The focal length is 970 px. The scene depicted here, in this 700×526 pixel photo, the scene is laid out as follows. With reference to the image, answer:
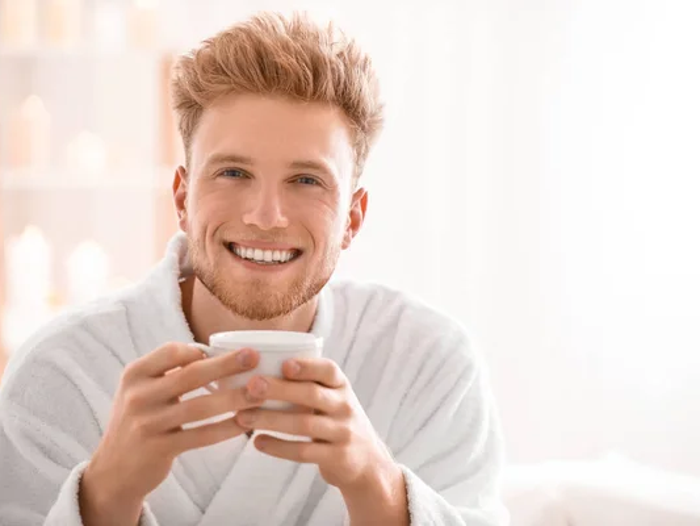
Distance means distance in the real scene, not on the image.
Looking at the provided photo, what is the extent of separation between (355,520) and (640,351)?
220 cm

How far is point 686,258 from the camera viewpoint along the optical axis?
10.1 ft

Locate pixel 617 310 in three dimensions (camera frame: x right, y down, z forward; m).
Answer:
(0.93, 0.17, 3.36)

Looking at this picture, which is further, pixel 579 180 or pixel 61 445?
pixel 579 180

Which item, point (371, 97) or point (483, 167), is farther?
point (483, 167)

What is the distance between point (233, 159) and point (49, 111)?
2770 mm

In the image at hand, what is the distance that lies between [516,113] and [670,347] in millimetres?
1107

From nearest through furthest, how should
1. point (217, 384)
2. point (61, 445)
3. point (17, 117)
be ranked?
point (217, 384) → point (61, 445) → point (17, 117)

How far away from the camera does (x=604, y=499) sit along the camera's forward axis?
6.42ft

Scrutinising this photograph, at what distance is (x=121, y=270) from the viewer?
13.4 ft

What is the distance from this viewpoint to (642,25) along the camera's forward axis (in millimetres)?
3316

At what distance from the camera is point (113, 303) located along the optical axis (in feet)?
5.40

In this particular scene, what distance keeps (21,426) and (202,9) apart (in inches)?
108

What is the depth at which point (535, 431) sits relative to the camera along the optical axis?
3.71 m

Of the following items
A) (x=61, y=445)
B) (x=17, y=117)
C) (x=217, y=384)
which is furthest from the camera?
(x=17, y=117)

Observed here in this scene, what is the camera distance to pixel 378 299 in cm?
184

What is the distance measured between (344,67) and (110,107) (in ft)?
8.66

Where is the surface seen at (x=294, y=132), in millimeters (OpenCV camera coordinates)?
(-86, -204, 1524)

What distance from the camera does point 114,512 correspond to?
1.27m

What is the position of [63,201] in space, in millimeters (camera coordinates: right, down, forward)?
(-1188, -253, 4060)

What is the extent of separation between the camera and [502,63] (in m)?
3.78

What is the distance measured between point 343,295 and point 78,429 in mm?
561

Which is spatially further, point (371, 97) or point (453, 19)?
point (453, 19)
